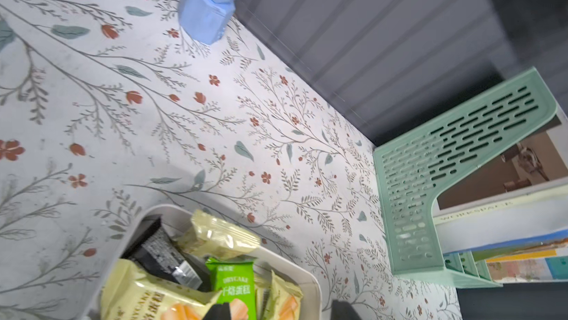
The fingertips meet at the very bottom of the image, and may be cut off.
(1) Measure how far the pale yellow packet seen at (152, 311) is from the gripper's fingertips. Measure in centimetres. No need to be exact.
Solution: Approximately 12 cm.
(2) Tell me whether the jaws would still fall short of the green packet seen at (233, 276) once pushed 20 cm along their axis.
Solution: Nope
(3) gap between jaw tips and the box seen at (175, 217) (centimetres)? No need to be exact.
Solution: roughly 14 cm
(4) How far off is the black packet seen at (154, 252) from the hand's fingertips (centimetres)? No need to be exact.
Solution: About 14 cm from the black packet seen at (154, 252).
